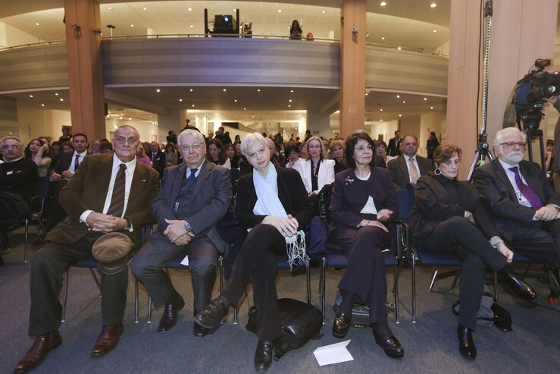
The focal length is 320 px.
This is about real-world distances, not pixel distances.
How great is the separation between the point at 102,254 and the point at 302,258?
1330 millimetres

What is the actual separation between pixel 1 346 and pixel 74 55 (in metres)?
11.7

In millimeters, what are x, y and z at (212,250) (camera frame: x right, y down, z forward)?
(-498, 470, 2338)

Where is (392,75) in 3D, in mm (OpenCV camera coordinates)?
(4531, -4471, 12675)

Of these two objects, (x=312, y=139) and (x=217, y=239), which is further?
(x=312, y=139)

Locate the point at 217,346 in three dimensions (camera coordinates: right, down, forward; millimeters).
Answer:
(-425, 1075, 2143)

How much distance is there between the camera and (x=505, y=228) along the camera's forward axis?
2.50m

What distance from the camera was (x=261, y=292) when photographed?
2027mm

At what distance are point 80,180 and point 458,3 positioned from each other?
4553mm

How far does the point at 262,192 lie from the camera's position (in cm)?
249

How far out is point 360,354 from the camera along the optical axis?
6.72 feet

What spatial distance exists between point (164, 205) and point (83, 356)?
3.65 feet

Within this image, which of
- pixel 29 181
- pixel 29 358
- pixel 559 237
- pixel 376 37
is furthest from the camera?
pixel 376 37

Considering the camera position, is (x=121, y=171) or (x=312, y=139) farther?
(x=312, y=139)

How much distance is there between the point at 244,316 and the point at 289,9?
15.3m

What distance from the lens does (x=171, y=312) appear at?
2391 mm

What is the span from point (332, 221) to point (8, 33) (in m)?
19.7

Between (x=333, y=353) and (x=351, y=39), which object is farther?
(x=351, y=39)

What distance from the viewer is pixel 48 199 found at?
13.7 feet

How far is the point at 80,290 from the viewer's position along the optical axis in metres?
3.00

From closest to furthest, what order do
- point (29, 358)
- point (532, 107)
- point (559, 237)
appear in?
point (29, 358), point (559, 237), point (532, 107)

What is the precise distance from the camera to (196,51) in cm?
1174

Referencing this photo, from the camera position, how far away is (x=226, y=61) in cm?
1179
